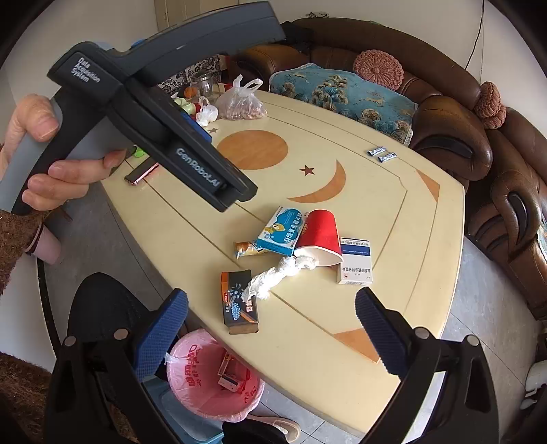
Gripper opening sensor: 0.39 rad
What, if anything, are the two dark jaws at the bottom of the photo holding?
The two jaws are open and aren't holding anything.
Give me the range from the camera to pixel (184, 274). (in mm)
363
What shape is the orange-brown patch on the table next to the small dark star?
It is a crescent moon shape.
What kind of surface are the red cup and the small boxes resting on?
A cream-coloured table
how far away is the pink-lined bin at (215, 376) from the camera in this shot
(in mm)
575
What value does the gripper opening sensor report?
The gripper opening sensor reports 0.39 rad.
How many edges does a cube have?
A cube has twelve edges.
